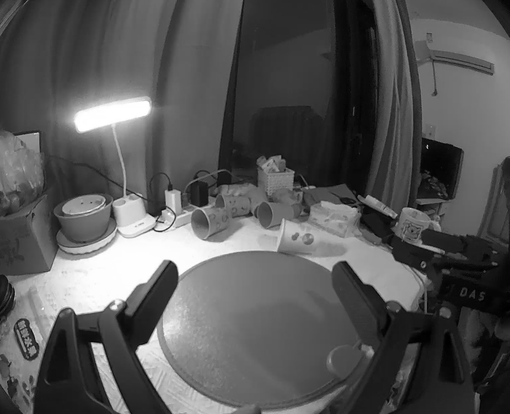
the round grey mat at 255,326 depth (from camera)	10.1 inches
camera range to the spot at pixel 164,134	17.9 inches
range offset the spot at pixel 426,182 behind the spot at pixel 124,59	36.5 inches
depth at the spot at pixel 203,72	16.2 inches
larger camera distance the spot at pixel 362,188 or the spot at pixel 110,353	the spot at pixel 362,188
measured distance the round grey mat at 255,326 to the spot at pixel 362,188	47.3 inches
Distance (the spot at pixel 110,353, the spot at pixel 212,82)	21.1 inches
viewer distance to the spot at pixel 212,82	17.2 inches
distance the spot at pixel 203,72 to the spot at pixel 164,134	7.2 inches
